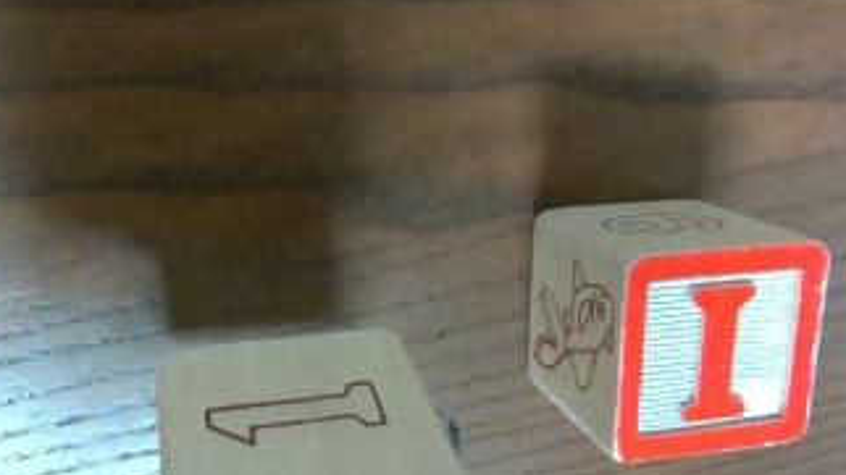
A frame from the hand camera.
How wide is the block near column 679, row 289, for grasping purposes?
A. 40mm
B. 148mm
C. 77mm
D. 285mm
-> A. 40mm
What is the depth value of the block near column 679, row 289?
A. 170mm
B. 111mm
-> B. 111mm
